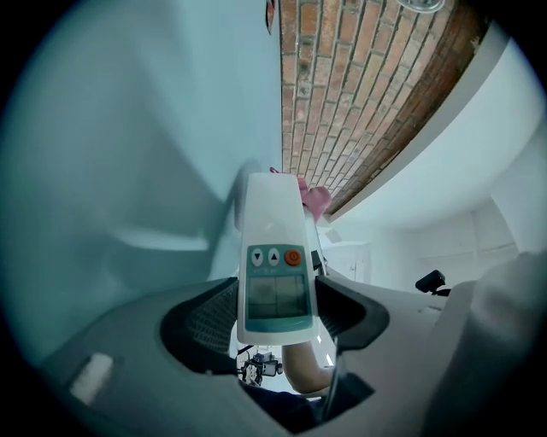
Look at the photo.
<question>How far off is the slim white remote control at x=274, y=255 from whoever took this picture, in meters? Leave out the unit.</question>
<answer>0.091</answer>
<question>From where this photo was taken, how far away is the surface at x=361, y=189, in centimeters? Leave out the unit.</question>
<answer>97.5</answer>
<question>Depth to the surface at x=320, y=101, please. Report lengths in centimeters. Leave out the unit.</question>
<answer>41.2</answer>
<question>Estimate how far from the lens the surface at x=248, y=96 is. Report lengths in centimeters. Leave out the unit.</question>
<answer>14.4</answer>
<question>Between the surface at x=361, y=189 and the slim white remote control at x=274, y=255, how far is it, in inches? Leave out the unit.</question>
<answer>46.0</answer>
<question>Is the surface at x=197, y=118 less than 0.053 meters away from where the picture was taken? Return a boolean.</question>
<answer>False</answer>
